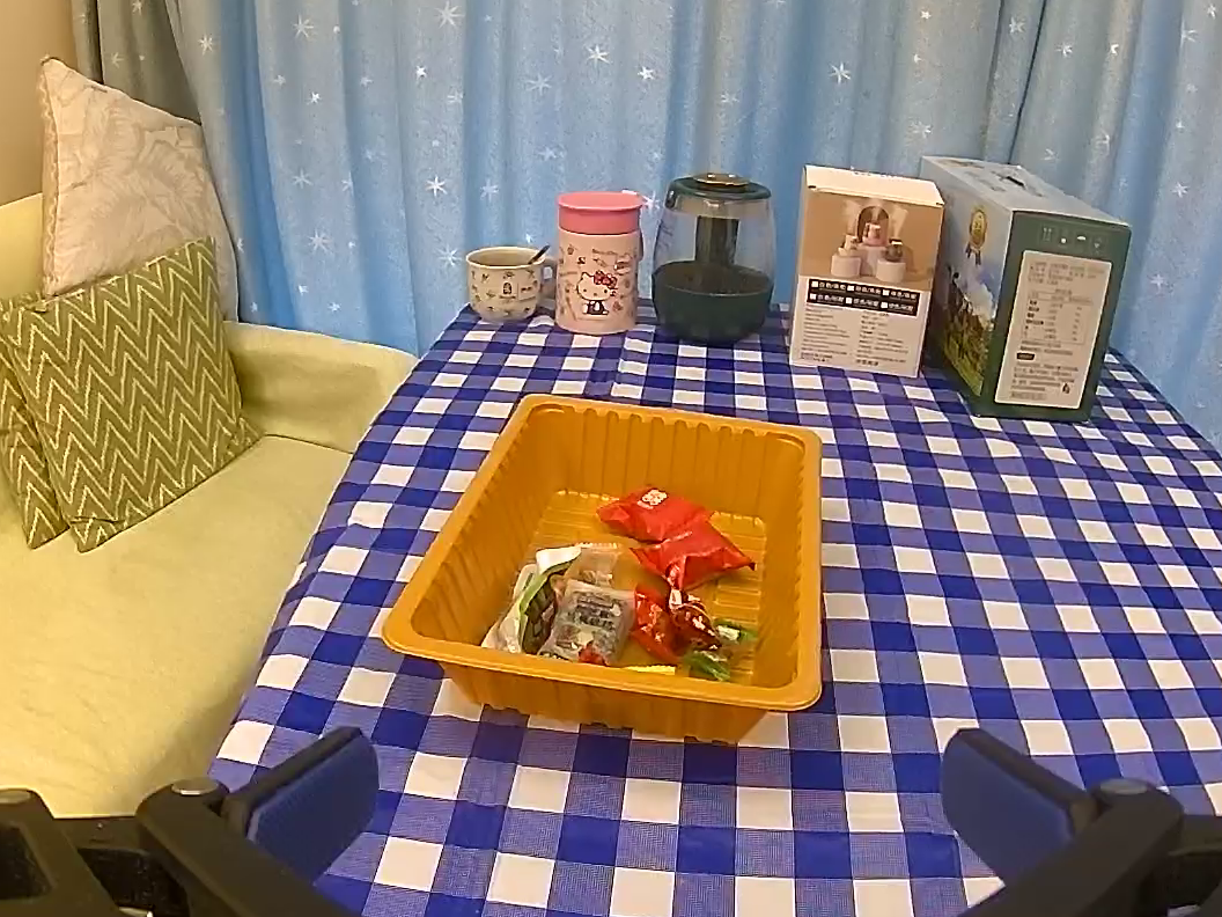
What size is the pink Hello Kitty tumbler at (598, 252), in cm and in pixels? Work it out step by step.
True span: about 15.2 cm
Edge pixels: (597, 334), (600, 191)
Span in pixels = sqrt((600 - 597)^2 + (334 - 191)^2) = 143 px
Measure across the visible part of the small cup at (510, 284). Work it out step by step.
True span: about 9.1 cm
Edge pixels: (468, 284), (551, 284)
Span in pixels = 551 - 468 = 83 px
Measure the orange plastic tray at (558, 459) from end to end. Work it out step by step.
True span: about 21.7 cm
Edge pixels: (434, 540), (820, 593)
Span in pixels = sqrt((820 - 434)^2 + (593 - 540)^2) = 390 px
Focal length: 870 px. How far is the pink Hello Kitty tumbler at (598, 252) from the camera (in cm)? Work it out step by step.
Depth = focal length * true span / span in pixels = 870 * 15.2 / 143 = 92.5 cm
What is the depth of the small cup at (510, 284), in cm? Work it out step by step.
Depth = focal length * true span / span in pixels = 870 * 9.1 / 83 = 95.4 cm
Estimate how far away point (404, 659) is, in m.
0.49
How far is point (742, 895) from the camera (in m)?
0.38
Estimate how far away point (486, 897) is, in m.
0.36
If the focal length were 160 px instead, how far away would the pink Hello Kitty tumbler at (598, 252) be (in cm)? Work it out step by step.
Depth = focal length * true span / span in pixels = 160 * 15.2 / 143 = 17.0 cm
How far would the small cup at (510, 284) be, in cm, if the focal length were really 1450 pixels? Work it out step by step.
Depth = focal length * true span / span in pixels = 1450 * 9.1 / 83 = 159.0 cm
